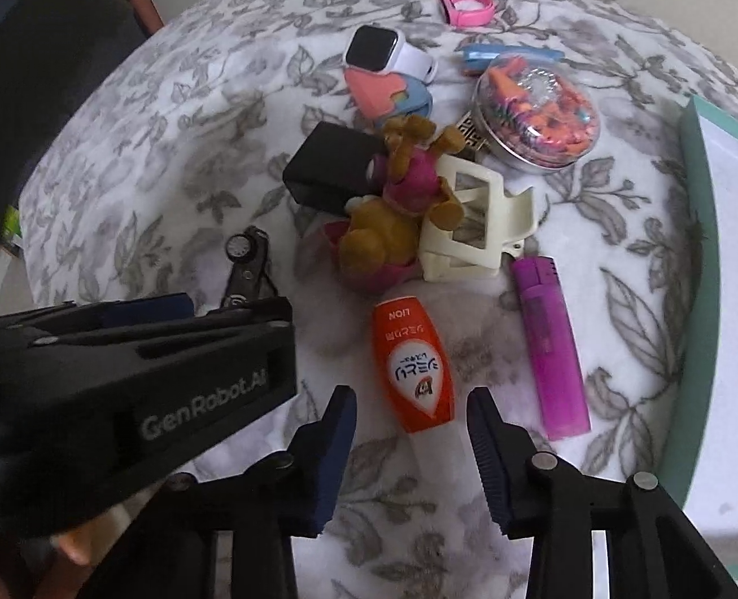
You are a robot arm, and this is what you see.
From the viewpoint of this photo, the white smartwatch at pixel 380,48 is 0.173m away.
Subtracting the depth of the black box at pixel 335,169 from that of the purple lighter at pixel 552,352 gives -0.029m.
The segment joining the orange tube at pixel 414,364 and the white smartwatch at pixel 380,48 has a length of 0.184m.
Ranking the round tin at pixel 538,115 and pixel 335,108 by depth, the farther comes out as pixel 335,108.
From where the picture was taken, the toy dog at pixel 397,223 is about 0.131m away.
